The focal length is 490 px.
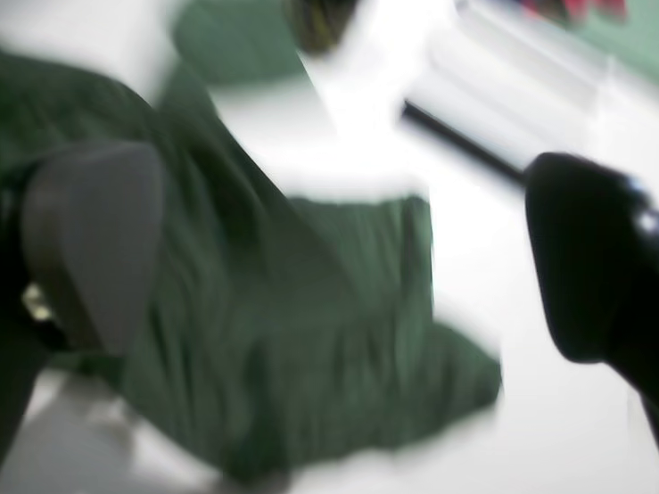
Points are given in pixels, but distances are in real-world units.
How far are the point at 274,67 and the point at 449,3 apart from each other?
0.775ft

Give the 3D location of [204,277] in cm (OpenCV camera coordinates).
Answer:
(-10.4, 2.5, 41.2)

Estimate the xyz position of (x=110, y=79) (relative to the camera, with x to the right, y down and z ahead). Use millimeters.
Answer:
(-201, -154, 444)

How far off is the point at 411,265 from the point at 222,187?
0.625ft

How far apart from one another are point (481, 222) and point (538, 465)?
23.2cm

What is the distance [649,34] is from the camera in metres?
0.614

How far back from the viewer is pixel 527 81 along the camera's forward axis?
557mm

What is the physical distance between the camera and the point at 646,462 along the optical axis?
477 millimetres

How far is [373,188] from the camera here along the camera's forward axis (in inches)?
18.93

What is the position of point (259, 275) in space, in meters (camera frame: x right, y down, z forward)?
(-0.061, 0.024, 0.430)

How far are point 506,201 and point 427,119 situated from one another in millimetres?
119

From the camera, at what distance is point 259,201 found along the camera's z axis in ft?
1.455

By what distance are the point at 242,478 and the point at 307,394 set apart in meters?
0.080

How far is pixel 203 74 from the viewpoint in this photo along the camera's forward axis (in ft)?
1.544

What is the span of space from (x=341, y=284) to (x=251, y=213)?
0.341 feet

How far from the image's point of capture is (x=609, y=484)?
1.519 feet

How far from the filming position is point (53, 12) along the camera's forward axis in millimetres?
453

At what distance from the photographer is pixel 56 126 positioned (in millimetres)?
421
